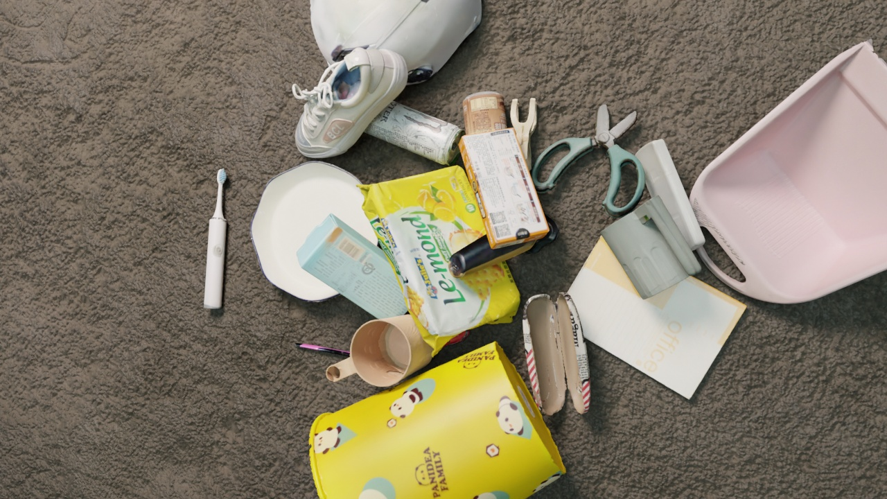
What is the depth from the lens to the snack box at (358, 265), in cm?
87.8
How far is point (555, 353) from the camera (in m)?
0.800
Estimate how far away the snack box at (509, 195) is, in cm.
82.2
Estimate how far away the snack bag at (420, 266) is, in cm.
86.0
